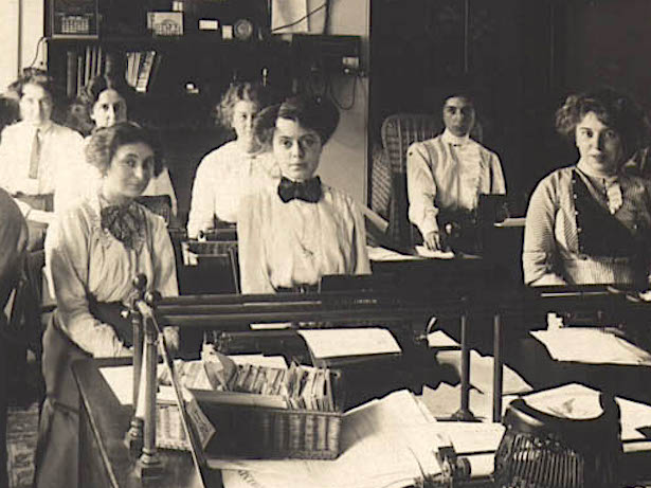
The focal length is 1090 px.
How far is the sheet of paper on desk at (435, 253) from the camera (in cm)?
404.3
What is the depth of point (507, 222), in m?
3.938
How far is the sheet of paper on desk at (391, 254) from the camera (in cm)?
383.4
